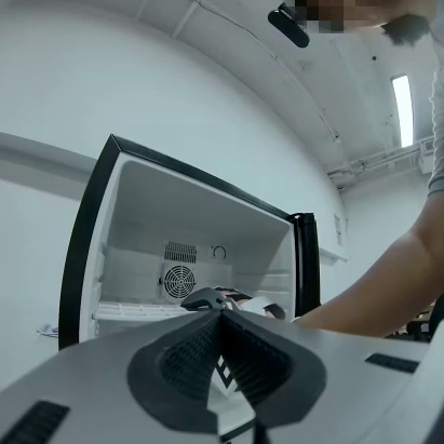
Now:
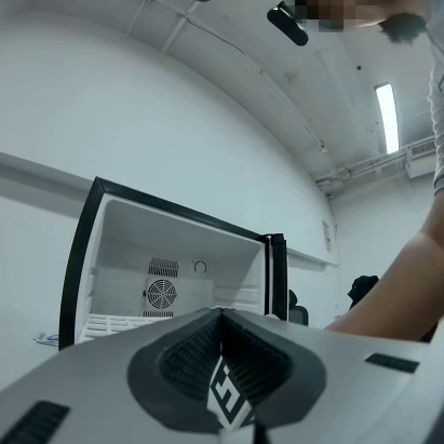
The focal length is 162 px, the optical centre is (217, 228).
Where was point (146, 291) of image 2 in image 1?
[162, 278]
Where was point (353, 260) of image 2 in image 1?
[363, 255]
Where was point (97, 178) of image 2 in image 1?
[112, 136]
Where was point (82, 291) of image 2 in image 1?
[89, 274]
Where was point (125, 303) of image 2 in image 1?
[140, 291]
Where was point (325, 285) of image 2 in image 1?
[335, 280]
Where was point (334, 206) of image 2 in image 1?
[345, 200]
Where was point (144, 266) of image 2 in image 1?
[159, 250]
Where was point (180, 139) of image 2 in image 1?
[193, 124]
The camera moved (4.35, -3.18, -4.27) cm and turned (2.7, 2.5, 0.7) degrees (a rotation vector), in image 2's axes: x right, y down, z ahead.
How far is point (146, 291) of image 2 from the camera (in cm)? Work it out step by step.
Same point in image 1: (162, 278)
Lens distortion: too large to triangulate
Depth ≈ 40.9 cm
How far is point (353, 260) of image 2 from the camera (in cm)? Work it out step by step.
Same point in image 1: (363, 255)
Lens distortion: too large to triangulate
Depth ≈ 265.2 cm
